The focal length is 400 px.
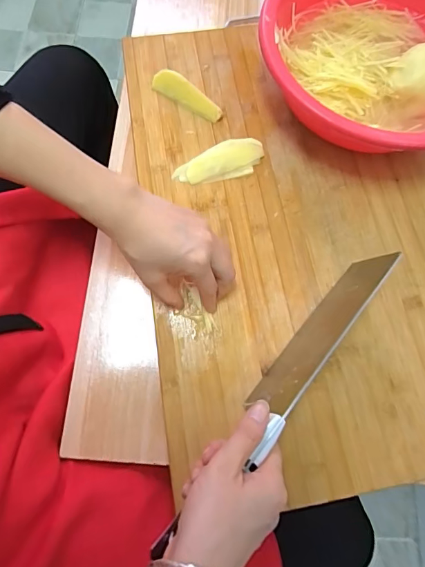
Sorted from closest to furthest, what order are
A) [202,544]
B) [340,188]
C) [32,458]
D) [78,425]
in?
[202,544]
[32,458]
[78,425]
[340,188]

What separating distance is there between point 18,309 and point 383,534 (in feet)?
2.77

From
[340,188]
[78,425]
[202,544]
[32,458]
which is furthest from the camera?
[340,188]

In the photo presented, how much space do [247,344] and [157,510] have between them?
6.58 inches

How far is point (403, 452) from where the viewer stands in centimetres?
41.3

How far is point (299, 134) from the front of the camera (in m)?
0.46

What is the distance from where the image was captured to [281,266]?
43.0 cm

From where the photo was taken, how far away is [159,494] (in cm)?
41.0

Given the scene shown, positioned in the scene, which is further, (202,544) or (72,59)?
(72,59)

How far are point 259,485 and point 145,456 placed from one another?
152 mm

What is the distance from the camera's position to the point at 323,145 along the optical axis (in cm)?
45.9

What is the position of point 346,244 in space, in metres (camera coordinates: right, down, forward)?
(0.144, -0.046, 0.441)

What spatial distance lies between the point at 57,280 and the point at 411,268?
15.56 inches

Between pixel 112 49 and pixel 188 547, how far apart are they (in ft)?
4.02

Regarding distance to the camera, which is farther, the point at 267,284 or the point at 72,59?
the point at 72,59

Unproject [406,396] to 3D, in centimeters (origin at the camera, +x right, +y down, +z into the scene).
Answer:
(18.6, 10.4, 42.1)

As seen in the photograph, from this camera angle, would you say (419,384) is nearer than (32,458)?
No

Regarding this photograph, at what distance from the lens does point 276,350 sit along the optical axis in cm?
41.7

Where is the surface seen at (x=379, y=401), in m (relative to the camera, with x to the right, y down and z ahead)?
(0.157, 0.107, 0.415)

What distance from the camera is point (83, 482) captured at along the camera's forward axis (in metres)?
0.40

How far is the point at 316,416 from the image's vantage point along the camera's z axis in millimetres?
408

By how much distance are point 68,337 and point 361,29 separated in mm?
519

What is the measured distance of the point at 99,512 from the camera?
392 mm
